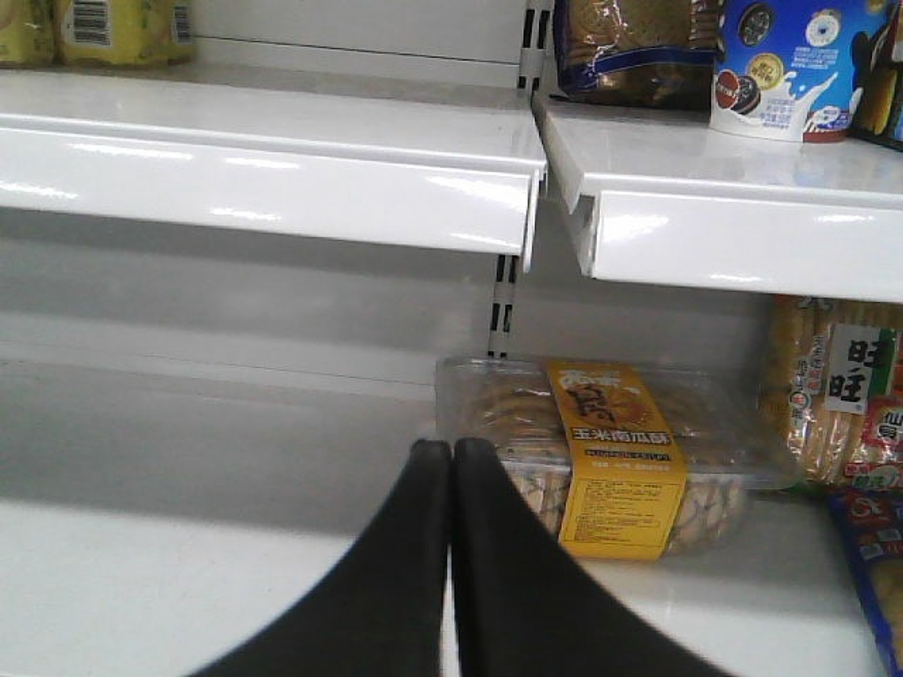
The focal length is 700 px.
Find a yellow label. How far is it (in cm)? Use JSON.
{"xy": [628, 478], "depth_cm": 44.2}
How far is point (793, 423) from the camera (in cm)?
56.4
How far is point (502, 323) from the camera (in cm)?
65.0
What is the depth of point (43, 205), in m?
0.255
